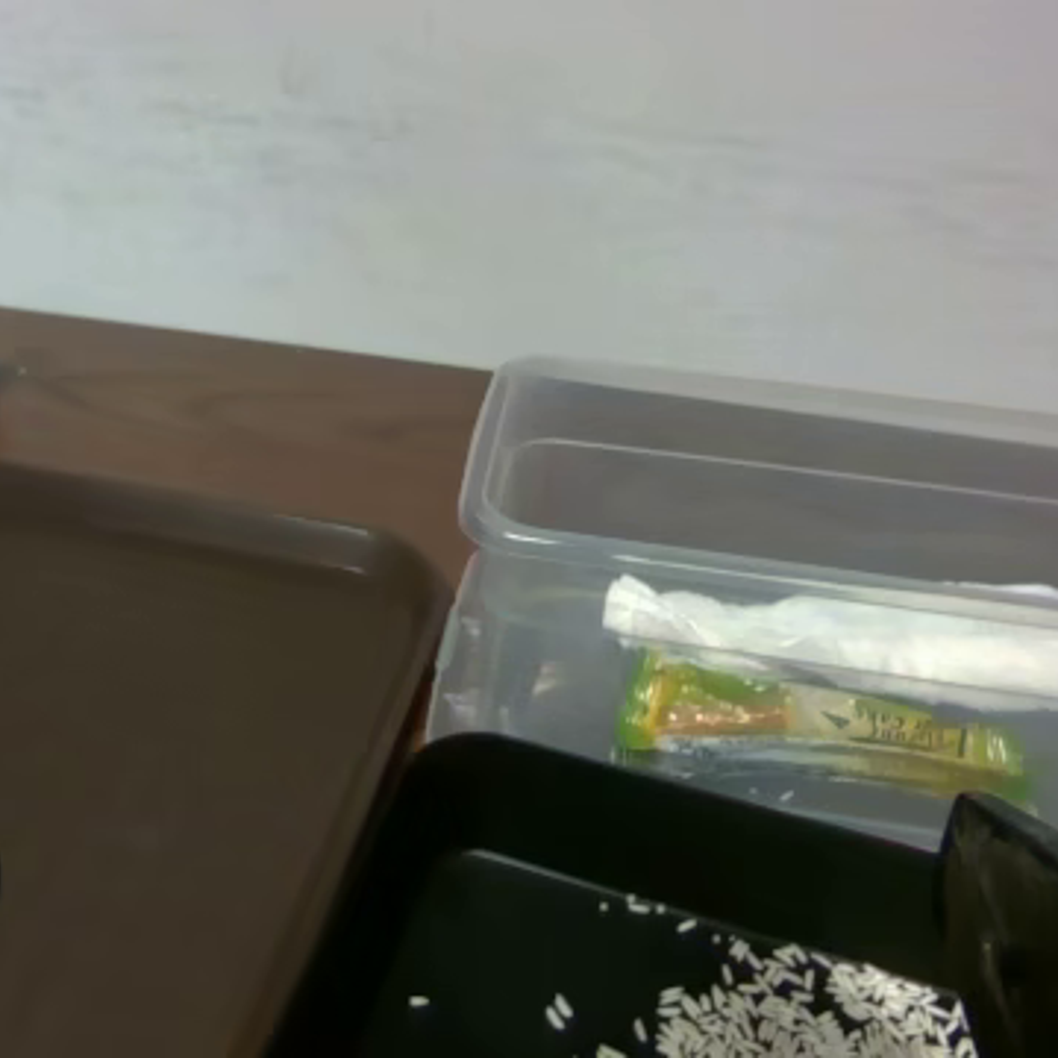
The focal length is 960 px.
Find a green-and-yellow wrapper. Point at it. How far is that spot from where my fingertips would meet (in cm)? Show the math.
Where the fingertips would meet: at (450, 875), depth ≈ 9.5 cm
Green-and-yellow wrapper: at (862, 736), depth ≈ 31.2 cm
Forward = object depth - fingertip depth = 31.2 - 9.5 = 21.7 cm
Right of the fingertips ≈ 13.5 cm
Down from the fingertips ≈ 3.4 cm
Straight-line distance = √(forward² + right² + down²) = √(21.7² + 13.5² + 3.4²) = 25.8 cm
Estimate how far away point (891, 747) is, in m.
0.309
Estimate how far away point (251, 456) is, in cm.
49.6
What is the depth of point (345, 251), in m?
0.593
